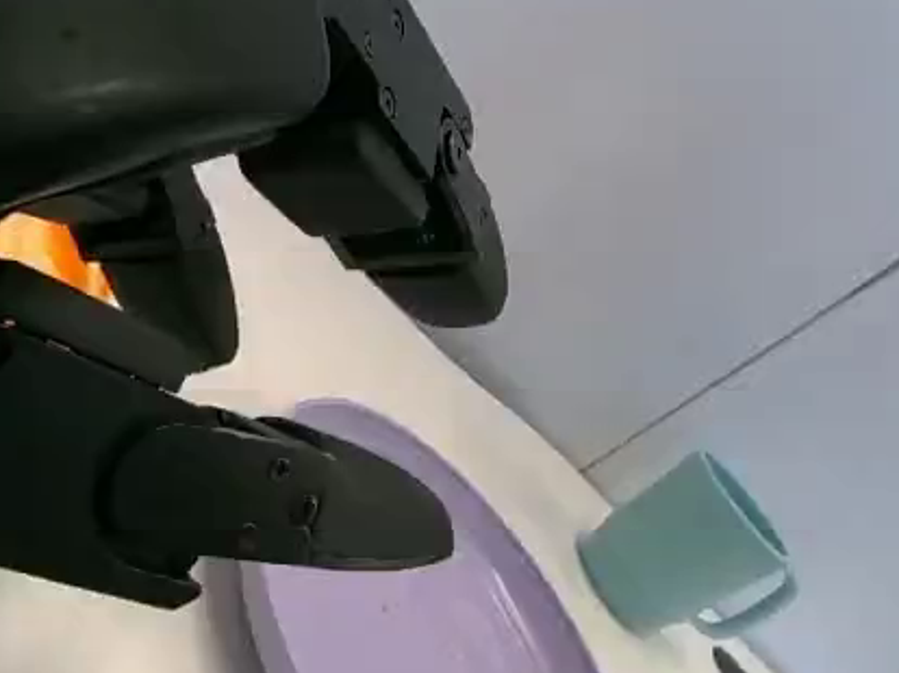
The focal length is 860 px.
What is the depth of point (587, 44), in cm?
50.2
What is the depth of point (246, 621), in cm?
27.3
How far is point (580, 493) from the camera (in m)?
0.59
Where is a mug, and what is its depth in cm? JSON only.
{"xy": [685, 548], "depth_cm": 46.7}
